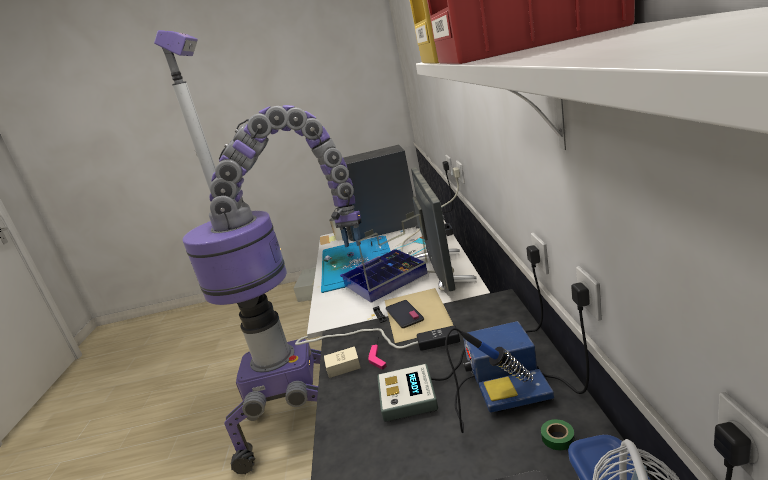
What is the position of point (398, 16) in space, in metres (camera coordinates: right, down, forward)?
(0.088, -1.349, 2.872)

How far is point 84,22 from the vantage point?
121.41 inches

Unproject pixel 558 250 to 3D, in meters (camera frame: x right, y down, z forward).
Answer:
(0.397, 0.024, 1.082)

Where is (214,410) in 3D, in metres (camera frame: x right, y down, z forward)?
(-0.889, 0.895, 2.497)

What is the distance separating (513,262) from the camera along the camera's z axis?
4.868 ft

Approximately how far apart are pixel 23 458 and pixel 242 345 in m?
1.214

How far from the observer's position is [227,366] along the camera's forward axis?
286.6 centimetres

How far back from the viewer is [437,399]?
1.127 meters

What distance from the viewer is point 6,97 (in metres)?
3.202

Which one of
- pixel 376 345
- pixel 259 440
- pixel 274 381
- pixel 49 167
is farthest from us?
pixel 49 167

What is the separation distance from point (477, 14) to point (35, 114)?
3.702 metres

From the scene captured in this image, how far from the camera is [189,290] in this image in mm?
3793

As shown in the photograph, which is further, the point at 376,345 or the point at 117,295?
the point at 117,295

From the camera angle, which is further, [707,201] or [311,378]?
[311,378]

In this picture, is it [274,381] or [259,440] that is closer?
[274,381]

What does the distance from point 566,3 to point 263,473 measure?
2.066 m

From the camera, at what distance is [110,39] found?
3129 millimetres

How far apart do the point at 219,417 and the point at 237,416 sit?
521mm

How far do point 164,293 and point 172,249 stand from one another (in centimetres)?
39.1

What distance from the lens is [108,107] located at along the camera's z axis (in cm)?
327.3

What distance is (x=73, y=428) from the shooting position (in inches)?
102.82

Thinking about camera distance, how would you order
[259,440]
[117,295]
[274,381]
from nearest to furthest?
[274,381] → [259,440] → [117,295]

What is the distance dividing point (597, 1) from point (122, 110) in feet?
11.334
